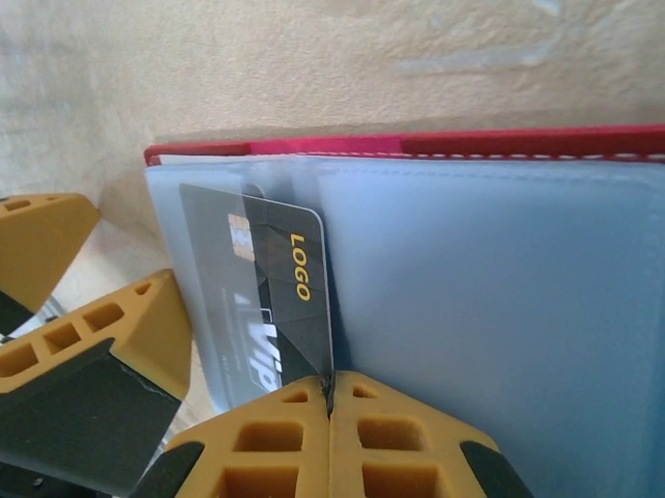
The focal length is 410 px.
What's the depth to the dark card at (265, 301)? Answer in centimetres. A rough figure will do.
10 centimetres
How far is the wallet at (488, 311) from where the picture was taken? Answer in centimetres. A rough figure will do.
6 centimetres
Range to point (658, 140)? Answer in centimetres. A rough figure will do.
5 centimetres
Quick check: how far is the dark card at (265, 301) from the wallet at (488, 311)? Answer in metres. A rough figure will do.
0.06 metres
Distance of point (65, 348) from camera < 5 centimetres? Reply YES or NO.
NO
